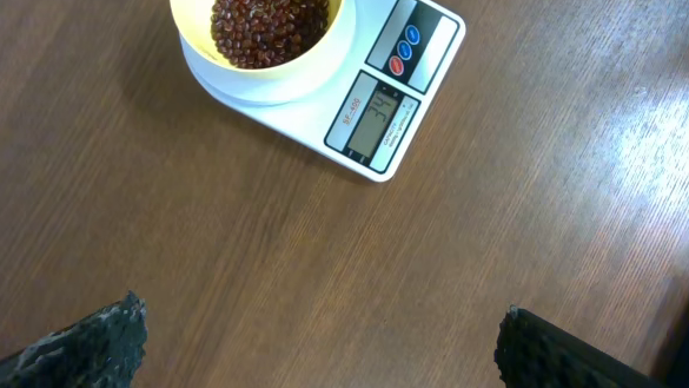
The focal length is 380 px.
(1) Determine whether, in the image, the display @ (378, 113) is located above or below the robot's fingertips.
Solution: Above
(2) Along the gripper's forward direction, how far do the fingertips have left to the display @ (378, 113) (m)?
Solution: Approximately 0.232 metres
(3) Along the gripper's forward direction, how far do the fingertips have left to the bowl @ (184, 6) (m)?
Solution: Approximately 0.221 metres
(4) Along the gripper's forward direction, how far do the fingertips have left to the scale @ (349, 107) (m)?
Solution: Approximately 0.233 metres
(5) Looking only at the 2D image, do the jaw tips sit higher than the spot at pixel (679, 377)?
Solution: Yes
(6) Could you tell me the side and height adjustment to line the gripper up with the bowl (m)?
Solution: Left 0.099 metres, up 0.071 metres
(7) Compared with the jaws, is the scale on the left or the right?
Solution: Right
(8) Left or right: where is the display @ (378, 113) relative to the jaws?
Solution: Right
